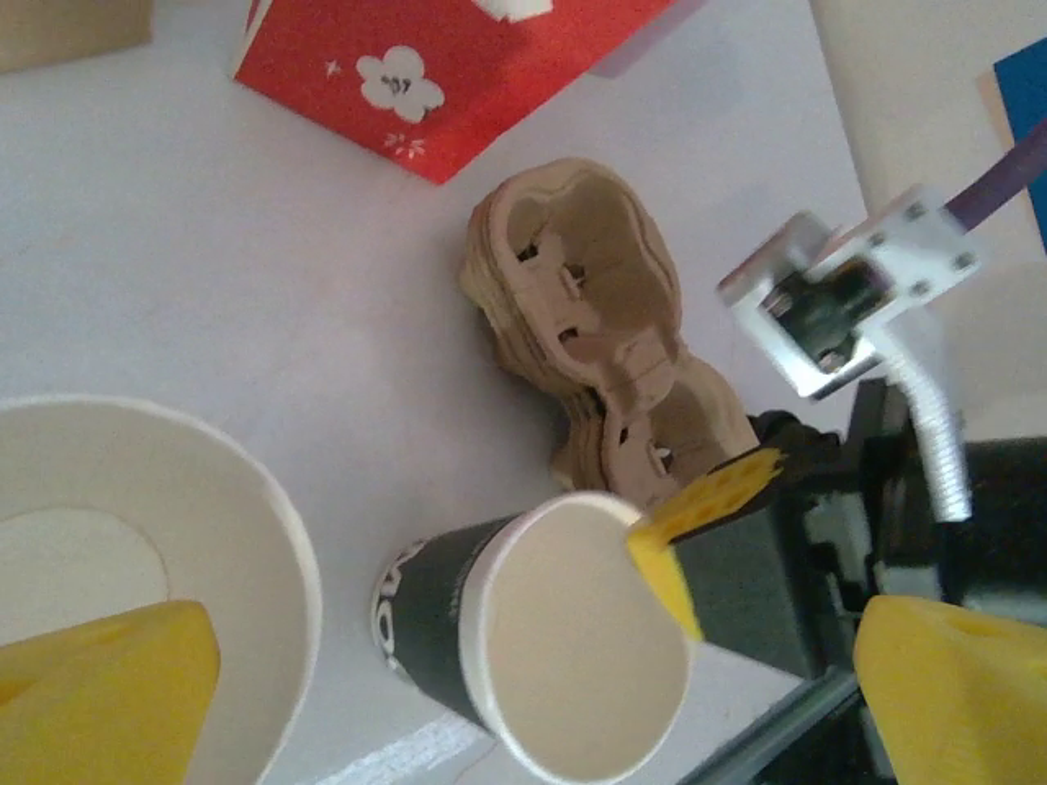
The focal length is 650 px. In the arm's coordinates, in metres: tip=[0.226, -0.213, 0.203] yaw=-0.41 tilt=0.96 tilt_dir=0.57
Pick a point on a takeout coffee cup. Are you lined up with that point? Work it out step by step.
Takeout coffee cup: at (566, 663)
Where the gripper would land if lowered straight down: (216, 609)
Error right in the picture ≈ 0.082 m
Error up in the picture ≈ -0.016 m
Picture right, in the arm's axes = (cos(yaw), sin(yaw)) = (cos(-0.41), sin(-0.41)) = (0.917, -0.399)
Picture up, in the arm's axes = (-sin(yaw), cos(yaw)) = (0.399, 0.917)
Move = error right · picture right + error up · picture up = 0.082 · (0.917, -0.399) + (-0.016) · (0.399, 0.917) = (0.069, -0.047) m
Goal = tip + move = (0.226, -0.213) + (0.069, -0.047) = (0.295, -0.260) m
Length of the move = √(0.069² + (-0.047)²) = 0.083 m
Lined up (within 0.02 m)? 0.083 ≥ 0.02, so no
